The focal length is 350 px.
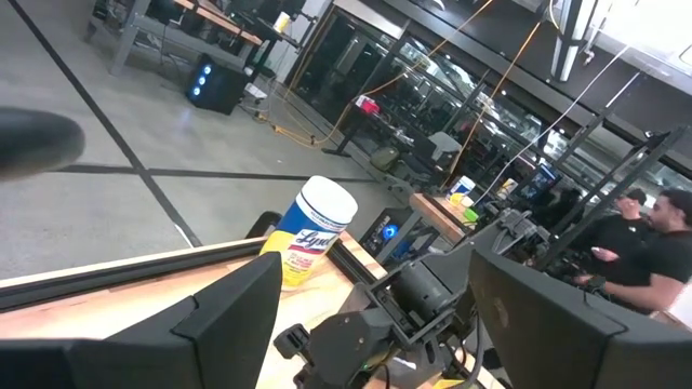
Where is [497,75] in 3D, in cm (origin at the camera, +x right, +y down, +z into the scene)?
(192.5, -158.0, 447.8)

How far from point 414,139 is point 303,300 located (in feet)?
13.981

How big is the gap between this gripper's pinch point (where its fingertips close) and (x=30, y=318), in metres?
0.471

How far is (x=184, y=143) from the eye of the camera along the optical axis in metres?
2.808

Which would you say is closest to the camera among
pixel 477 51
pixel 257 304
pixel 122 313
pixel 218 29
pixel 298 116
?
pixel 257 304

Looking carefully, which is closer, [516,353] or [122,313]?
[516,353]

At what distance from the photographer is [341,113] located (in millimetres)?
5217

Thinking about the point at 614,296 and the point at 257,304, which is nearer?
the point at 257,304

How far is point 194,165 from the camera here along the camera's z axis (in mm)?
2606

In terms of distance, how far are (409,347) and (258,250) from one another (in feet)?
1.446

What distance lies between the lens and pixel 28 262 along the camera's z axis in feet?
4.333

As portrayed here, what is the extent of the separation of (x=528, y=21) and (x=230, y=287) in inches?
208.42

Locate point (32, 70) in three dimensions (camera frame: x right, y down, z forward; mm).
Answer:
(-2154, -869, 2369)

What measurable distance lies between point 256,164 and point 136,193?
1389 mm

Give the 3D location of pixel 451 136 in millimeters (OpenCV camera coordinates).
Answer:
(1382, -820, 4687)

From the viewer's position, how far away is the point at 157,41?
3494 mm

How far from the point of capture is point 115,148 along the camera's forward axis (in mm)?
2207

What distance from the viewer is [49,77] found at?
2424 millimetres

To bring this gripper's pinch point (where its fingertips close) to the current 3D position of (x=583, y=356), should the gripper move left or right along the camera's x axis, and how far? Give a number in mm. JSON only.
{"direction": "right", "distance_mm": 32}

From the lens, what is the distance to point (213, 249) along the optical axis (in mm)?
630

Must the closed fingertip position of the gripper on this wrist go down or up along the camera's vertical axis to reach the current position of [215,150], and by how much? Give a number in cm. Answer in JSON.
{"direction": "up", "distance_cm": 42.8}

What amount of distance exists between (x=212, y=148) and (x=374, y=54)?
2.968 m

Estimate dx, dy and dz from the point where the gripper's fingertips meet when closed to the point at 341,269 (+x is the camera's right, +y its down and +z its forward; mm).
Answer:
(-28, 160, 765)

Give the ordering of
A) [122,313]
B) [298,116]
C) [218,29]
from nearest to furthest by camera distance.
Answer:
1. [122,313]
2. [218,29]
3. [298,116]

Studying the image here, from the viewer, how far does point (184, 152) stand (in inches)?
105.50

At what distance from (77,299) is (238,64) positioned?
12.476 ft

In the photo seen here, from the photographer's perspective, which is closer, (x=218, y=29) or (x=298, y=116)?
(x=218, y=29)
